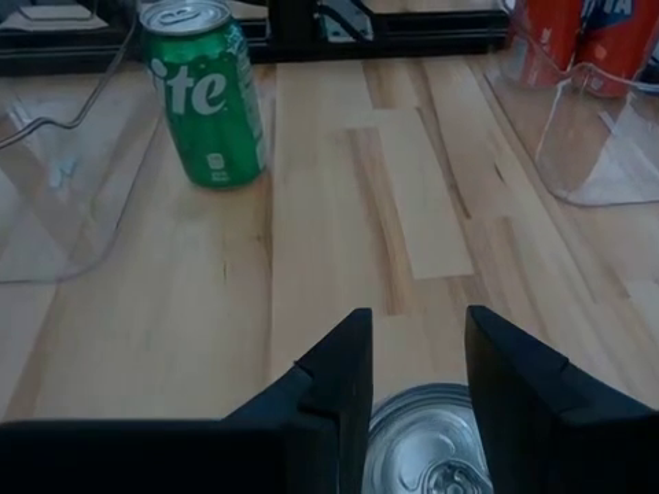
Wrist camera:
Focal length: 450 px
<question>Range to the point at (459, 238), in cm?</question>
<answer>31.2 cm</answer>
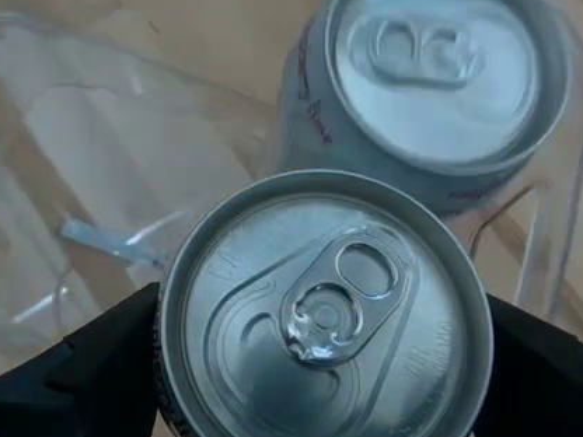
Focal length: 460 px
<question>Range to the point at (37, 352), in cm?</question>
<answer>18.7 cm</answer>
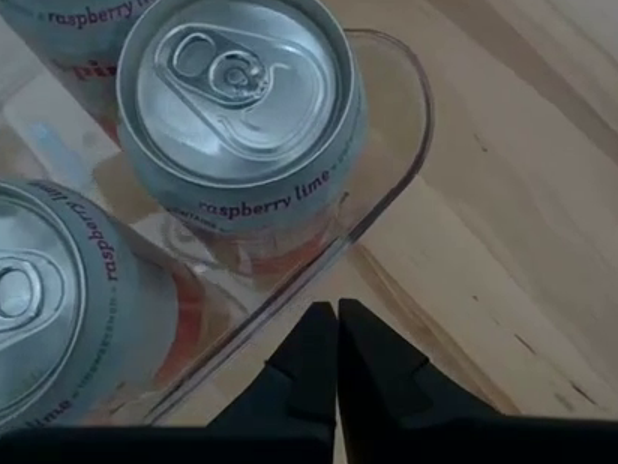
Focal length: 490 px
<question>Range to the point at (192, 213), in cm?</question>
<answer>11.4 cm</answer>
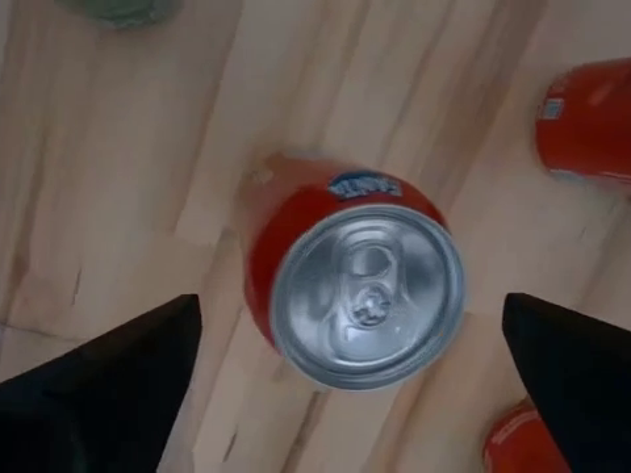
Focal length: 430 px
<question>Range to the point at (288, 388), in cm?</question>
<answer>25.5 cm</answer>
